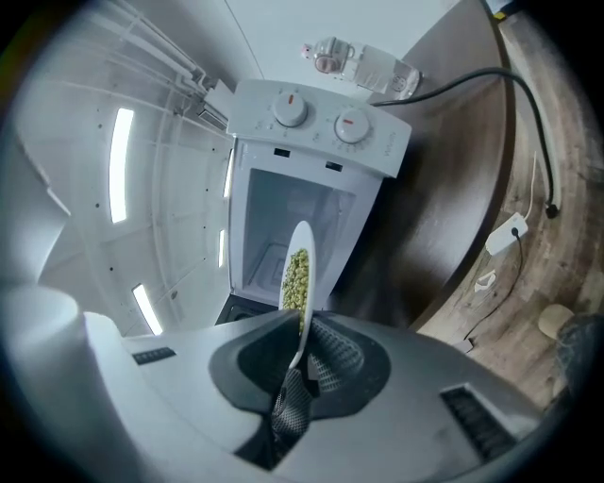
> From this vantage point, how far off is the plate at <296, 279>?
135 mm.
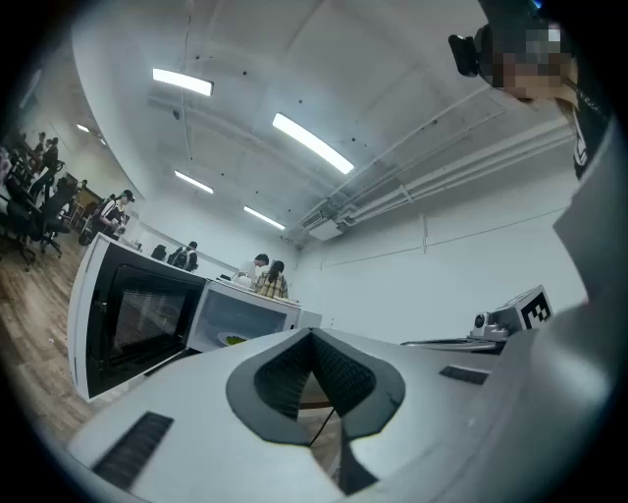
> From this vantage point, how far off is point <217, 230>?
3992 mm.
